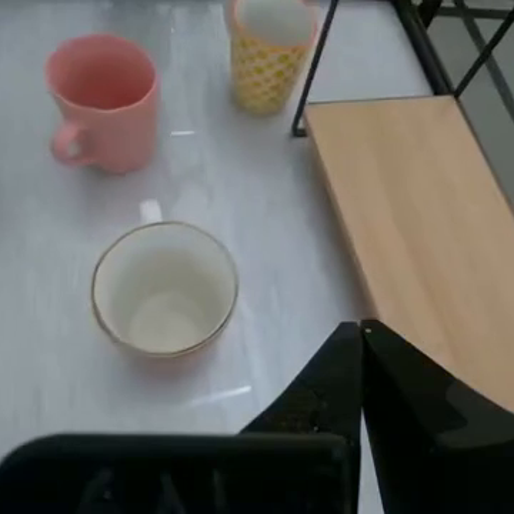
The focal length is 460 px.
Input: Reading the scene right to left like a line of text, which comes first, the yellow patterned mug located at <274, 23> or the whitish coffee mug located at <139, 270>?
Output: The yellow patterned mug.
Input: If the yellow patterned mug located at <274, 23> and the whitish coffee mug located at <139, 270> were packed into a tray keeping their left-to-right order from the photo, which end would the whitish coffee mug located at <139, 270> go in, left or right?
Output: Left.
